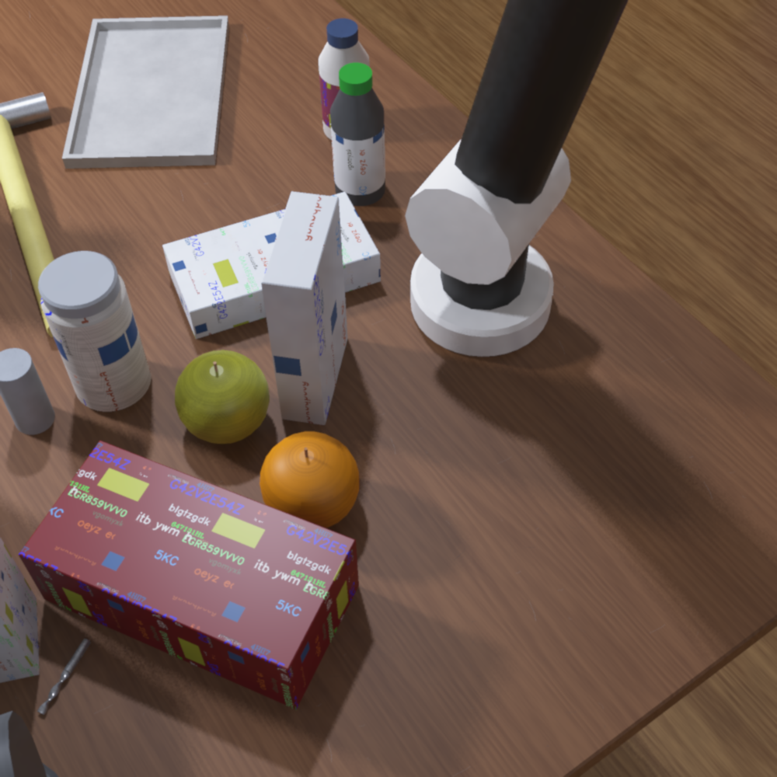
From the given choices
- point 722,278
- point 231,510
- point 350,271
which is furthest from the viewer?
point 722,278

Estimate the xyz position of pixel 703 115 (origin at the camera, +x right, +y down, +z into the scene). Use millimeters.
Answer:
(672, -582, 2387)

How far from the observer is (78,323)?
853 millimetres

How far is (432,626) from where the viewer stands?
83.0cm

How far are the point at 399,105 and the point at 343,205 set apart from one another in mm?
199

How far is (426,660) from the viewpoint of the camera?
81.4cm

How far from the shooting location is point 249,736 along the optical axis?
2.568 feet

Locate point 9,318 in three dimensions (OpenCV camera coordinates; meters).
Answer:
(-0.343, -0.064, 1.013)

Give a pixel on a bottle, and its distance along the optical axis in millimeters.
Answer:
[358, 137], 1024 millimeters

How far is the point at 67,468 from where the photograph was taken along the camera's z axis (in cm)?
91.6

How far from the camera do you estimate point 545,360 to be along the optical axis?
3.209ft

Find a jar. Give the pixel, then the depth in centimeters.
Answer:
(95,330), 86.1 centimeters

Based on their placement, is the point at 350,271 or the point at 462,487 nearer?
the point at 462,487

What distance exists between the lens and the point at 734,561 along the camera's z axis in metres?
0.860

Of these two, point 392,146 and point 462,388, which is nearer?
point 462,388

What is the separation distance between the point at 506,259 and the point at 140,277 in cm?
36.5

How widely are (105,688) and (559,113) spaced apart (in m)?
0.520

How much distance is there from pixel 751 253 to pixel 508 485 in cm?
142.2

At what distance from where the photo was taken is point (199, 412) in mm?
881
